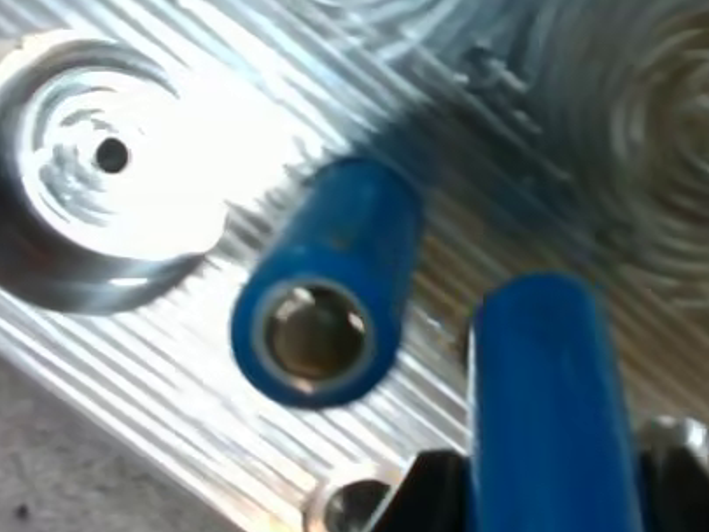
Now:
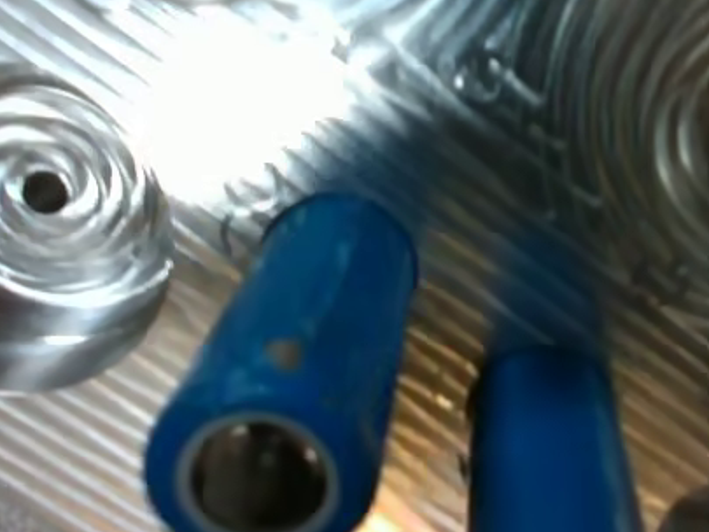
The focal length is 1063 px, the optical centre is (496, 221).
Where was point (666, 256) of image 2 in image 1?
[621, 222]
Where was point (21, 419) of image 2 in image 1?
[85, 338]
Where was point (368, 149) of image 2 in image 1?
[388, 124]
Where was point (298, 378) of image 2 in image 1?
[341, 261]
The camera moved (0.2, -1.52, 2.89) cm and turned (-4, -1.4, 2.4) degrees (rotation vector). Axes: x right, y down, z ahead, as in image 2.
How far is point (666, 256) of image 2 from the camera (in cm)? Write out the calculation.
Same point in image 1: (621, 222)
Lens distortion: small
Without the rotation = (621, 222) rotated by (4, 1.4, -2.4) degrees = (646, 142)
Shift in y = 142 - 256 = -114 px
Pixels from centre = 142 - 221 = -79 px
Depth = (focal length × move down - pixels from centre × move ahead) / shift = (1063 × (-1.52) - (-79) × 2.89) / (-114) = (-1615.76 - (-228.31)) / (-114) = -1387.45 / (-114) = 12.2 cm
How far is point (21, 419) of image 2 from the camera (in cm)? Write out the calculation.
Same point in image 1: (85, 338)
Lens distortion: small
Without the rotation = (85, 338) rotated by (4, 1.4, -2.4) degrees = (120, 279)
Shift in y = 279 - 419 = -140 px
Pixels from centre = 279 - 221 = 58 px
Depth = (focal length × move down - pixels from centre × move ahead) / shift = (1063 × (-1.52) - 58 × 2.89) / (-140) = (-1615.76 - 167.62) / (-140) = -1783.38 / (-140) = 12.7 cm
